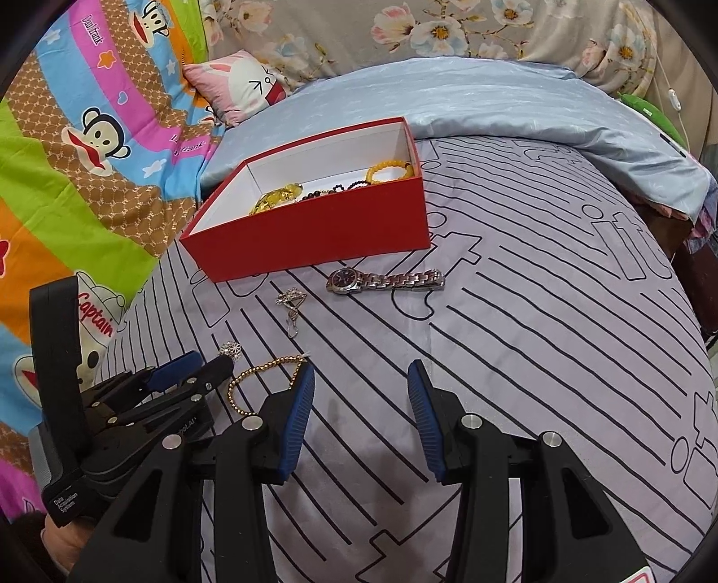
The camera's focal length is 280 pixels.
1. Assess if the spot at <336, 439> is at a larger distance from the camera than the spot at <317, 208>. Reply YES or NO.
NO.
2. Work out which of the spot at <555, 273> and the spot at <160, 356> is closer to the camera.
spot at <555, 273>
3. What depth does the camera see the spot at <348, 242> at? [cm] Leave out the unit.
22.2
4. how far away is the spot at <471, 293> from the camera in this shot
[cm] Leave out the unit.
18.7
